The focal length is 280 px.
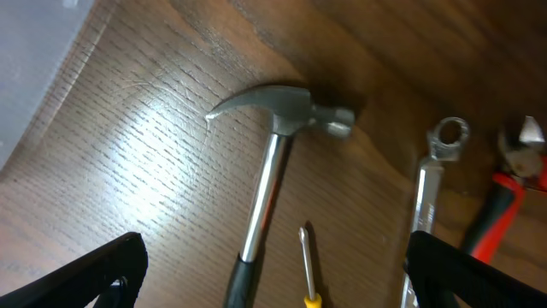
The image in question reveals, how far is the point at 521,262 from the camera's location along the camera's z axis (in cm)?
16.1

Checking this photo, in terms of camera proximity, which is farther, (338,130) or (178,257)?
(178,257)

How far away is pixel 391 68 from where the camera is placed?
0.131 meters

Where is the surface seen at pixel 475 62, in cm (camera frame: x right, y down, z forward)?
(9.5, -4.2, 12.7)

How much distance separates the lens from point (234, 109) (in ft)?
0.466

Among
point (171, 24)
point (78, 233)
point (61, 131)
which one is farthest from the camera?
point (78, 233)

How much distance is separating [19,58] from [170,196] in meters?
0.104

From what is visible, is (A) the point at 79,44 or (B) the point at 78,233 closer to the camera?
(A) the point at 79,44

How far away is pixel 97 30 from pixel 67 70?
0.092 ft

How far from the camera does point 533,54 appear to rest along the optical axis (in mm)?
124

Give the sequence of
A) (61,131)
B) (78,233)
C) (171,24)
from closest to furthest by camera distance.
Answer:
(171,24), (61,131), (78,233)

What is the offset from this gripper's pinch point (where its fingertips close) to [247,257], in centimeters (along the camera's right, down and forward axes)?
(-1.4, 2.8, 7.1)

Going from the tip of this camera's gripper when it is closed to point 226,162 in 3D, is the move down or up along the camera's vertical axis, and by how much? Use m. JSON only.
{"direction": "up", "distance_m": 0.029}

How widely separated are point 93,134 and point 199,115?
0.204ft

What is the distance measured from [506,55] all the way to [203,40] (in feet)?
0.458

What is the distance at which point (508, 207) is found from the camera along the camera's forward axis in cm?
14.0

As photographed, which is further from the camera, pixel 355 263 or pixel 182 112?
pixel 355 263

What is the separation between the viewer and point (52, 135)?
0.507 ft

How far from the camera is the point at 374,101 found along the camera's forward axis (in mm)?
136

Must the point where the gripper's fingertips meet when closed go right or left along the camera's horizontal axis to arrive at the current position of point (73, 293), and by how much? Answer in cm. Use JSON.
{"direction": "left", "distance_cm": 4.5}

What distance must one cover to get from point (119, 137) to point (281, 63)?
9.7 centimetres

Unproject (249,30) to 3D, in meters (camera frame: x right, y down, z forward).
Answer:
(-0.010, -0.057, 0.129)

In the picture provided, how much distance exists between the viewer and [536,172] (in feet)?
0.443

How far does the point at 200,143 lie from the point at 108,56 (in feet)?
0.203

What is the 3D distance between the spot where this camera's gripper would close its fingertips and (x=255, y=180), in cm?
6.4

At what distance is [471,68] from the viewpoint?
128 mm

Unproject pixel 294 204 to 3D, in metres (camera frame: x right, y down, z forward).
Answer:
(0.013, 0.029, 0.159)
